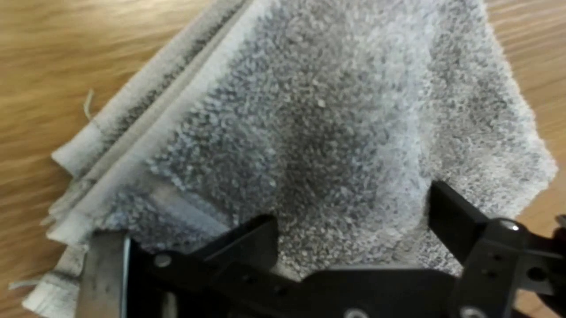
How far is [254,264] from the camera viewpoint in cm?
8.8

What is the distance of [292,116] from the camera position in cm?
13.6

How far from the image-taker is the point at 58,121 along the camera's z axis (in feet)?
0.37

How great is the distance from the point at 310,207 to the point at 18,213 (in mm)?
113

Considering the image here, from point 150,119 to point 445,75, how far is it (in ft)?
0.43

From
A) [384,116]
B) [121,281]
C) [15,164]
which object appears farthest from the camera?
[384,116]

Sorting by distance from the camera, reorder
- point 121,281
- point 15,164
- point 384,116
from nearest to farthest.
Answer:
point 121,281
point 15,164
point 384,116

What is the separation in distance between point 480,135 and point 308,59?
0.10 m

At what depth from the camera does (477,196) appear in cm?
17.5

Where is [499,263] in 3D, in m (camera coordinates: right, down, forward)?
(0.059, 0.028, 0.089)

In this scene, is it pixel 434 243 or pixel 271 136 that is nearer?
pixel 271 136

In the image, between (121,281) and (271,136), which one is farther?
(271,136)

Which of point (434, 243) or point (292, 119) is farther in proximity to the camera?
point (434, 243)

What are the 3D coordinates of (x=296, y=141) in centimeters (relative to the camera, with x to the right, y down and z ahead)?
(0.6, -0.8, 14.0)

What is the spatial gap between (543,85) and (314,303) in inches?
7.46

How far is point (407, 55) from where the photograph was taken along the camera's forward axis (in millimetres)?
140

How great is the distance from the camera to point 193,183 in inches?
5.08

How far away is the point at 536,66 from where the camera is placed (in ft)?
0.57

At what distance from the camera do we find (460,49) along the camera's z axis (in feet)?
0.49

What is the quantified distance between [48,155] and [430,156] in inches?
6.38

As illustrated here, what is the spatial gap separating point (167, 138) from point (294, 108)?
5.1cm

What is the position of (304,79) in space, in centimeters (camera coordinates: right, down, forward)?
(0.9, -3.3, 13.2)

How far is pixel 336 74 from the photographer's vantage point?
133 millimetres
